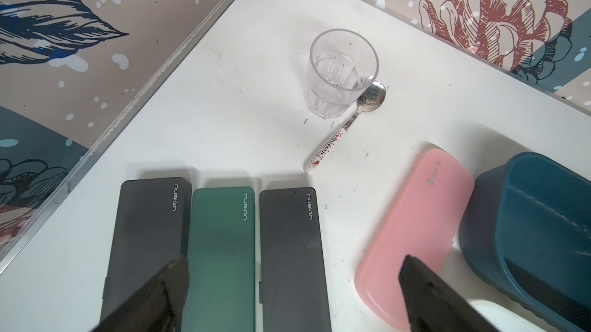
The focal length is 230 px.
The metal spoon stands 0.026 metres high.
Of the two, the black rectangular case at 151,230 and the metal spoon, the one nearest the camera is the black rectangular case.
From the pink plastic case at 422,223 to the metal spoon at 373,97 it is 0.171 metres.
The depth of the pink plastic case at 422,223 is 0.290 metres.
